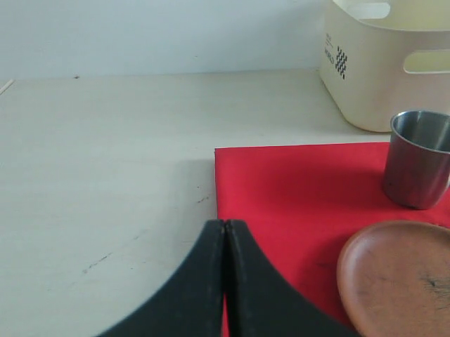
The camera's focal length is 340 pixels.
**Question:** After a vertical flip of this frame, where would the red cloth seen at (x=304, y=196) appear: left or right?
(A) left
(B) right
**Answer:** B

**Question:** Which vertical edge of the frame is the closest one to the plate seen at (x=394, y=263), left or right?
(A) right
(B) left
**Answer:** A

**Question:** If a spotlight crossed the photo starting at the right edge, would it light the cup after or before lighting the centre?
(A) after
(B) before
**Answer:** B

